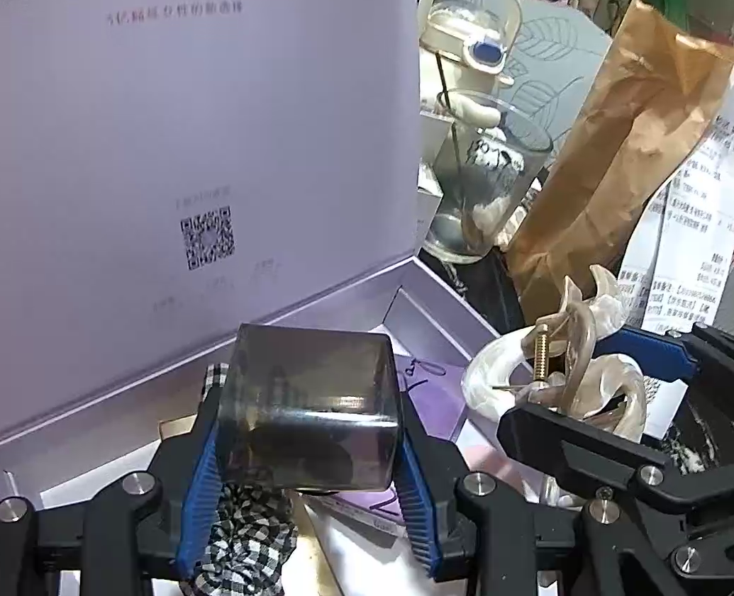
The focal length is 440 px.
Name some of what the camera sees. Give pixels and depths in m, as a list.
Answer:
- open box [418, 305]: 0.234 m
- smoky case [306, 409]: 0.094 m

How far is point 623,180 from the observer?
0.206 metres

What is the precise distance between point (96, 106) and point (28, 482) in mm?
151

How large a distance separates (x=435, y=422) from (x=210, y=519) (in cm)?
13.0

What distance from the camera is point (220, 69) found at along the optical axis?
117mm

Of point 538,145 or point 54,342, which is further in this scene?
point 538,145

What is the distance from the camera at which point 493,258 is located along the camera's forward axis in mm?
343

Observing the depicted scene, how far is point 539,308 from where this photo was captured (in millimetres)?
285

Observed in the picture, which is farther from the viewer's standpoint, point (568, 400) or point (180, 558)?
point (568, 400)

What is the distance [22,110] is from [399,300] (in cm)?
20.1

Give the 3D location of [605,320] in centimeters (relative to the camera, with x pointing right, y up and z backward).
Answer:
(8.7, -0.8, -14.2)

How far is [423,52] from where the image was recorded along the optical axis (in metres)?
0.317

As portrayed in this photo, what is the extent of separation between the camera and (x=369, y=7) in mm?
144

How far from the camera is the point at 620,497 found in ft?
0.293

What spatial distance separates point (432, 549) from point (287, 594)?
84 mm

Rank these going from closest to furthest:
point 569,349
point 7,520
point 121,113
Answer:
point 7,520, point 121,113, point 569,349

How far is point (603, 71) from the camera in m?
0.209

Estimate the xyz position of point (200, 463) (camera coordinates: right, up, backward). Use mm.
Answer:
(-33, -35, -81)
